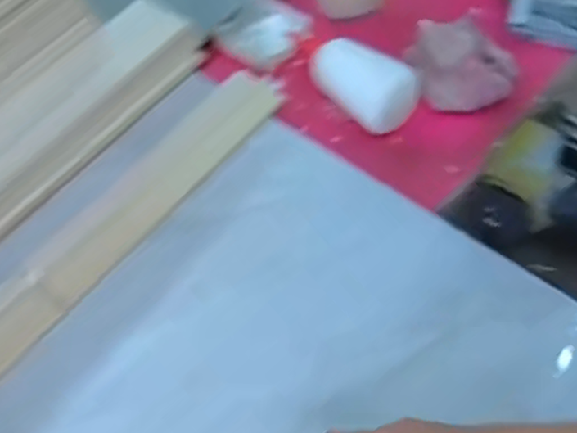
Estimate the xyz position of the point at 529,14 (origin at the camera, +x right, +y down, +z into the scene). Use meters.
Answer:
(0.259, -0.212, 0.690)

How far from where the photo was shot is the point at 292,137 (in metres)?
0.590

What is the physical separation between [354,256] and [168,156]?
18.7 cm

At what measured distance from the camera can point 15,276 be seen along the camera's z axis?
0.541m

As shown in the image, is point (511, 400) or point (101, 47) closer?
point (511, 400)

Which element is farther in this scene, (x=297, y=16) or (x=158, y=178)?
(x=297, y=16)

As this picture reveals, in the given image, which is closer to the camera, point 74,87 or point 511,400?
point 511,400

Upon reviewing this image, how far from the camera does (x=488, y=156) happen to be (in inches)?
23.57

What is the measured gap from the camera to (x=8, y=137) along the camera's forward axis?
1.840 ft

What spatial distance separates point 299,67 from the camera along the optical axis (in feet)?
2.229

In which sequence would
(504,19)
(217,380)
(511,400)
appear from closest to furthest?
(511,400)
(217,380)
(504,19)

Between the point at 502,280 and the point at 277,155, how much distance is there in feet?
0.733

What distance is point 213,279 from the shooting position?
0.563m

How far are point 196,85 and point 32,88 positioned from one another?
135 mm

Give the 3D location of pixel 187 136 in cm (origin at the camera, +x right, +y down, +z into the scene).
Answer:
(-8.6, -6.8, 58.2)

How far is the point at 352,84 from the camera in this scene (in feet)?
2.000

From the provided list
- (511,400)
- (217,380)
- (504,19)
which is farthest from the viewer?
(504,19)

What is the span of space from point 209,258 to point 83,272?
0.351ft

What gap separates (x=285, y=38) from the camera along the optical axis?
0.692 metres

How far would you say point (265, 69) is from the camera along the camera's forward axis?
0.688 meters

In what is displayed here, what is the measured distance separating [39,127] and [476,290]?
0.391 meters

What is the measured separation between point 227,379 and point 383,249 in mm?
172

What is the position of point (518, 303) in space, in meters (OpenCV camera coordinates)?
(0.190, 0.072, 0.509)
